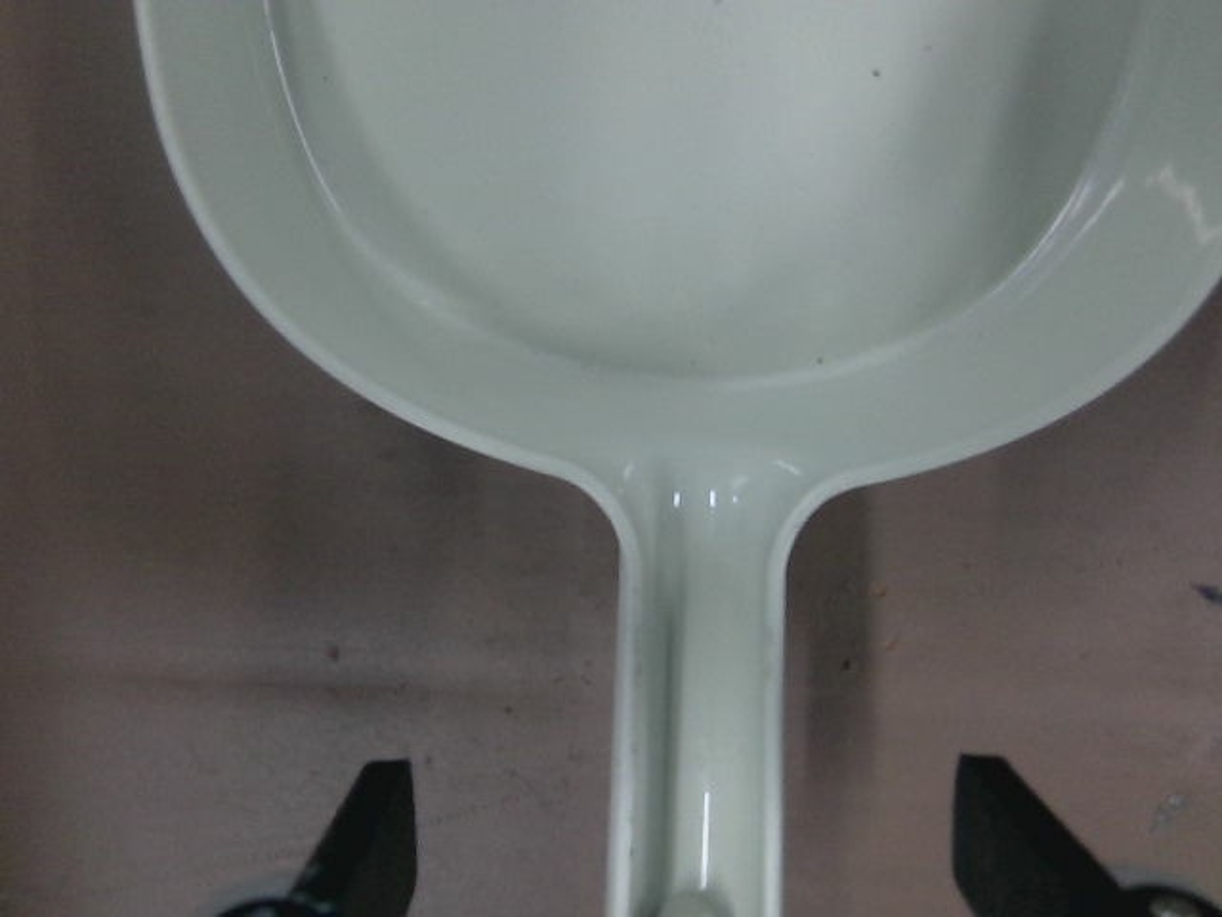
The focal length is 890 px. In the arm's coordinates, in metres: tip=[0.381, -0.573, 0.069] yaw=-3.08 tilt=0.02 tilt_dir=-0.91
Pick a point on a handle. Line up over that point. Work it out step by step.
Handle: at (695, 707)
Going straight down, the gripper lands at: (679, 776)
Error right in the image ≈ 0.003 m
Error up in the image ≈ 0.012 m
Image right, in the arm's axes = (cos(yaw), sin(yaw)) = (cos(-3.08), sin(-3.08)) = (-0.998, -0.062)
Image up, in the arm's axes = (-sin(yaw), cos(yaw)) = (0.062, -0.998)
Move = error right × image right + error up × image up = 0.003 × (-0.998, -0.062) + 0.012 × (0.062, -0.998) = (-0.002, -0.012) m
New position = tip + move = (0.381, -0.573) + (-0.002, -0.012) = (0.379, -0.585) m
Distance to move = √((-0.002)² + (-0.012)²) = 0.012 m
Already lined up (within 0.02 m)? 0.012 < 0.02, so yes
